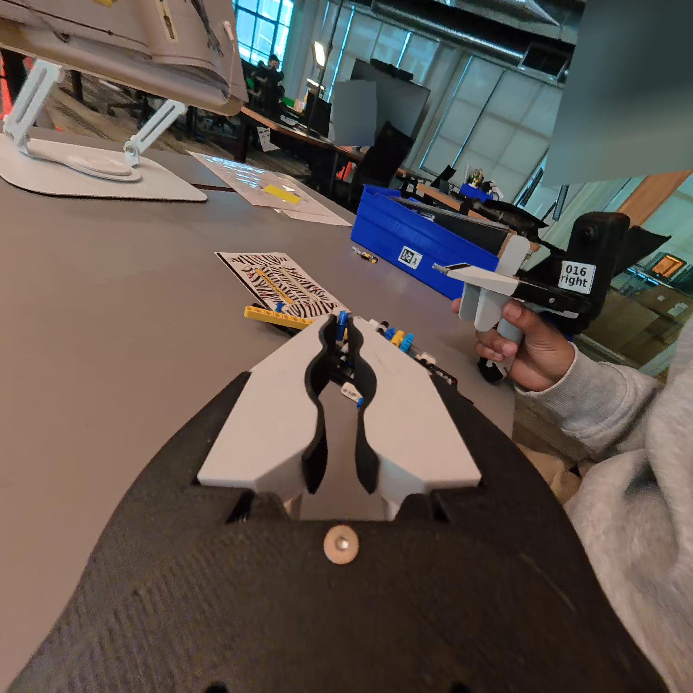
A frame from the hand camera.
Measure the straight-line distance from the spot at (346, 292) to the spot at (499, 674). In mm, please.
Estimated: 384 mm.
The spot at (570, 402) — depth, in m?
I'd say 0.324 m.
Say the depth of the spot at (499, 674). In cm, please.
Roughly 3.8 cm from the viewpoint.
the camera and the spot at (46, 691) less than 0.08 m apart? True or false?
true
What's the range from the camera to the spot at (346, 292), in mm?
It's 403 mm away.
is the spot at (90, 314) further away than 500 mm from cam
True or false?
false
